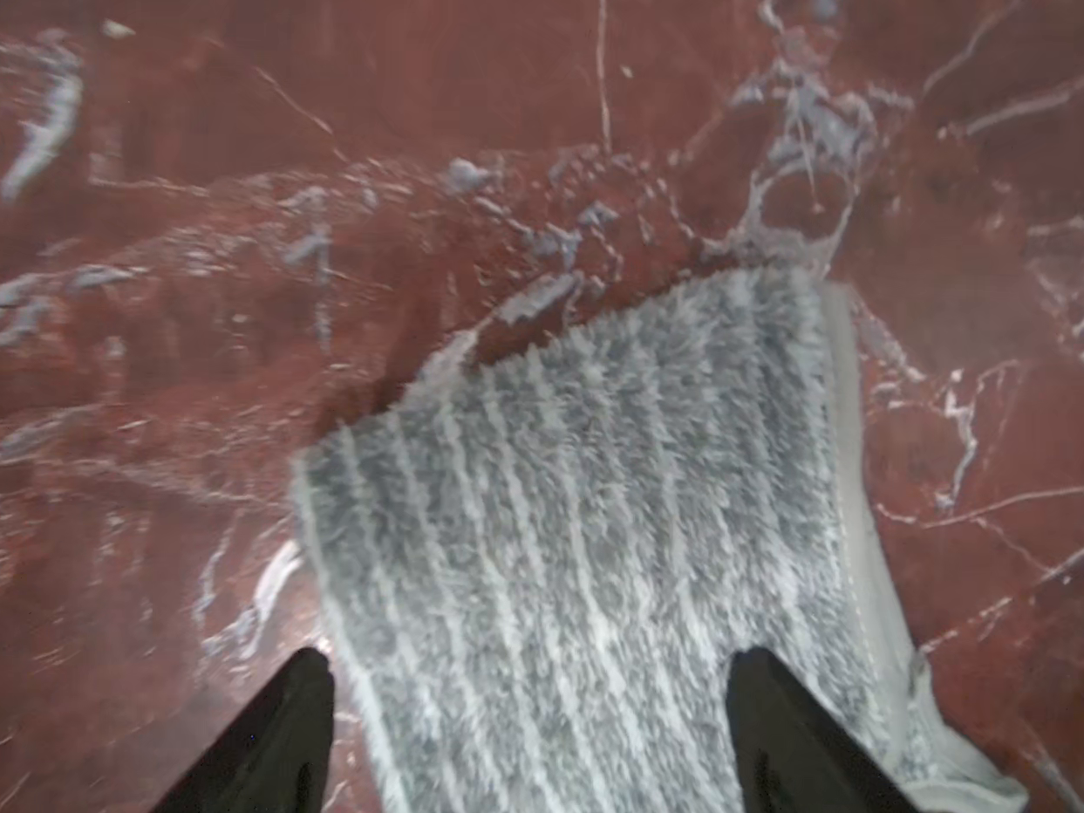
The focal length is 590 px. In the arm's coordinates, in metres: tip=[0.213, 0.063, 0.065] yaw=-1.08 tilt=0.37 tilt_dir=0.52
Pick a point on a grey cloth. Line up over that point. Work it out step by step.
Grey cloth: pixel (577, 533)
Spot straight below the gripper: (534, 559)
Offset right in the image ~ 0.010 m
Offset up in the image ~ 0.005 m
Image right, in the arm's axes = (cos(yaw), sin(yaw)) = (cos(-1.08), sin(-1.08)) = (0.471, -0.882)
Image up, in the arm's axes = (-sin(yaw), cos(yaw)) = (0.882, 0.471)
Move = offset right * image right + offset up * image up = 0.010 * (0.471, -0.882) + 0.005 * (0.882, 0.471) = (0.009, -0.006) m
New position = tip + move = (0.213, 0.063) + (0.009, -0.006) = (0.222, 0.057) m
Length of the move = sqrt(0.009**2 + (-0.006)**2) = 0.011 m
Lined up to begin with (within 0.02 m)? 0.011 < 0.02, so yes
